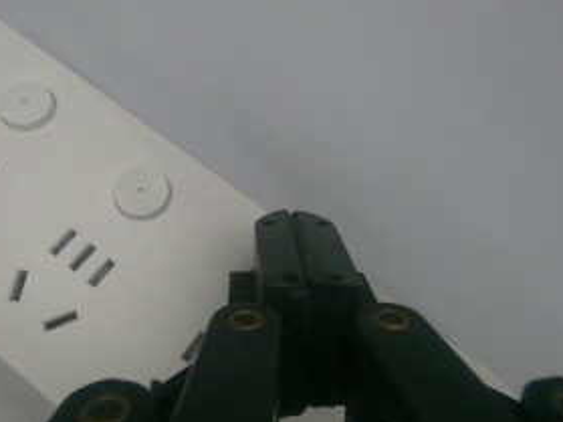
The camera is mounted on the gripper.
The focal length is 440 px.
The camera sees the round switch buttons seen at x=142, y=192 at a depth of 11.0 centimeters.
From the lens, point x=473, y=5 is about 20.2 centimeters away.
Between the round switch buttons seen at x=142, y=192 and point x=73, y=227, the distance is 1.9 centimeters.
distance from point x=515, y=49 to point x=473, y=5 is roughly 2.7 centimeters
